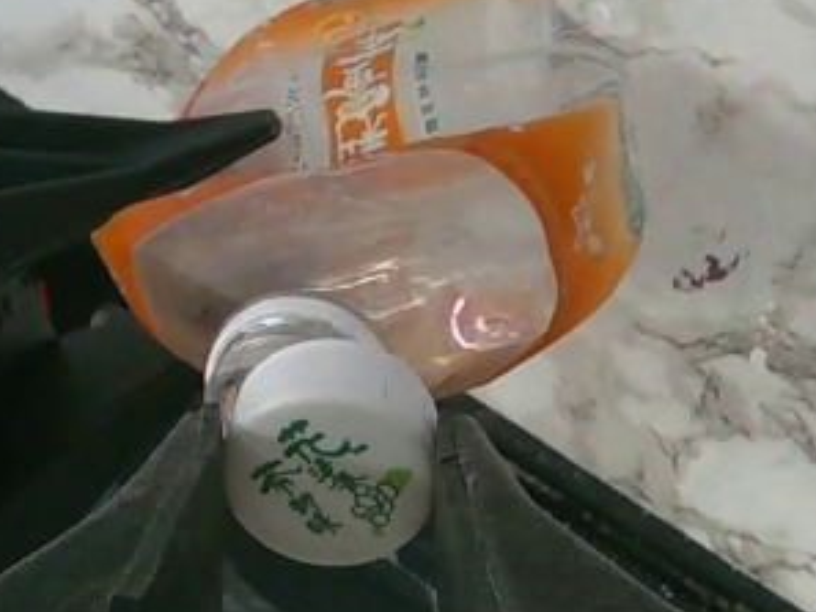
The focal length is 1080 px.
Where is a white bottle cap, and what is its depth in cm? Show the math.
Location: (331, 432)
Opposite edges: (331, 341), (331, 563)
Size in the image = 563 - 341 = 222 px
Real size ≈ 3.1 cm
Distance = focal length × real size / size in the image = 1080 × 3.1 / 222 = 15.1 cm
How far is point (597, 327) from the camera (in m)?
0.405
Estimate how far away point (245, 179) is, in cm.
22.2
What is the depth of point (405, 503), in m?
0.146
